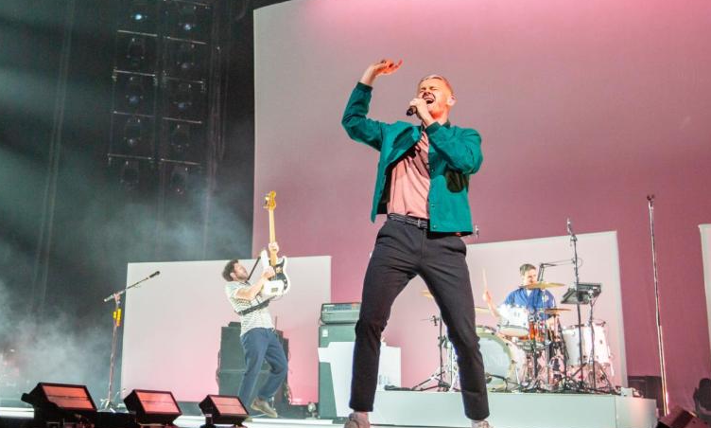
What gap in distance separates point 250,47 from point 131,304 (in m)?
3.31

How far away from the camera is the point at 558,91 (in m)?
8.14

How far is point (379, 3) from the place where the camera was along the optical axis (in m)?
9.08

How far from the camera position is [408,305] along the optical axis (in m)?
8.54

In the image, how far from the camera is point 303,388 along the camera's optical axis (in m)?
8.78

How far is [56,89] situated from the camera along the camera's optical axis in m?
10.3

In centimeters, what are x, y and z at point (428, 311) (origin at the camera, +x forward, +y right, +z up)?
(841, 74, -98)

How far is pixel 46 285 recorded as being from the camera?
9713 millimetres

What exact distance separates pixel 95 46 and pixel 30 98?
1.12m

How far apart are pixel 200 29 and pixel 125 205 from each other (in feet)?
7.39

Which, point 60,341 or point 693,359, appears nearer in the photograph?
point 693,359

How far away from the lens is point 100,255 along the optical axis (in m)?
9.72

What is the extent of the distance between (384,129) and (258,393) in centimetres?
467

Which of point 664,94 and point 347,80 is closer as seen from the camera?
point 664,94

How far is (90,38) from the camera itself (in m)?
10.2

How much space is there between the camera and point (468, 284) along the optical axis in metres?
3.41

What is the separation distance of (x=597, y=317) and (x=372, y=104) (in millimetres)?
3236

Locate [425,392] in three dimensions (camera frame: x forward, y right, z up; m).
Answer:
(6.25, 0.53, -1.33)

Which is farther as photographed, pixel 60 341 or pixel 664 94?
pixel 60 341

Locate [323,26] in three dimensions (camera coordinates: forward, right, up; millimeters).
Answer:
(9345, -362, 2142)

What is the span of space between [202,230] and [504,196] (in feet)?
11.6
